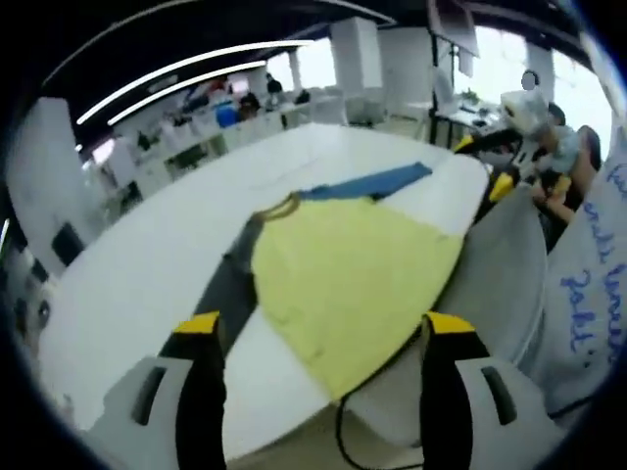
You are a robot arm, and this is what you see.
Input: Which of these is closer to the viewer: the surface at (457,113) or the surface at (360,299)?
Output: The surface at (360,299).
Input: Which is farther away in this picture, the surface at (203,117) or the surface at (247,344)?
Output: The surface at (203,117).
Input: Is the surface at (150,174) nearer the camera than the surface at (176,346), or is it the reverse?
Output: The surface at (176,346).
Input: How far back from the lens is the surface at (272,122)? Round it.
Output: 94 inches.
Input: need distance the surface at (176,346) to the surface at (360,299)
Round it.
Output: 11 inches.
